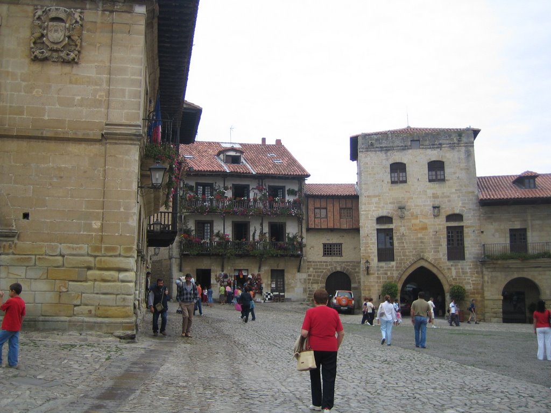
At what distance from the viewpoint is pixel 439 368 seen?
1148 cm

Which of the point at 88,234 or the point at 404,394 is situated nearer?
the point at 404,394

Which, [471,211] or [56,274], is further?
[471,211]

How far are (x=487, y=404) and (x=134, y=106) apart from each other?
943cm

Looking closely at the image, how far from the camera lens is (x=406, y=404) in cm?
761

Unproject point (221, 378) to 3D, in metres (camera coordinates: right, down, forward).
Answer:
(-0.84, 2.69, 9.21)

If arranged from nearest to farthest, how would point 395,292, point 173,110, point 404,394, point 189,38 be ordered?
point 404,394, point 189,38, point 173,110, point 395,292

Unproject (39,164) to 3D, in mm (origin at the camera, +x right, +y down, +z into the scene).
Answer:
(-5127, -916, 12781)

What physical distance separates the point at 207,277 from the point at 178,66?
924 inches

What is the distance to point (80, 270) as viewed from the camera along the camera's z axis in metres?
12.6

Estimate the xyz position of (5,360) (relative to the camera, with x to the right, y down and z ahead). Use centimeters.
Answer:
(-421, 239, 917)

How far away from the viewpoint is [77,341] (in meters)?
11.7

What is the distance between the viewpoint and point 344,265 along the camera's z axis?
40.8 metres

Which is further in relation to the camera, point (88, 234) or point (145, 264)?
point (145, 264)

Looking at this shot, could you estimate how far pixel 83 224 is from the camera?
1278 cm

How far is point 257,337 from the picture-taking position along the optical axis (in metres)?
17.0

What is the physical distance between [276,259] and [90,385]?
106ft

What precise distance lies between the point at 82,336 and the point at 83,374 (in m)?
3.59

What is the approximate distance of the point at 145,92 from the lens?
49.5ft

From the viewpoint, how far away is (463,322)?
115ft

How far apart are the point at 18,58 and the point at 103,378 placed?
311 inches

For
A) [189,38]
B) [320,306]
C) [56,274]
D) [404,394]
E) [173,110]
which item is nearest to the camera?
[320,306]

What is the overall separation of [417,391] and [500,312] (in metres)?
30.5
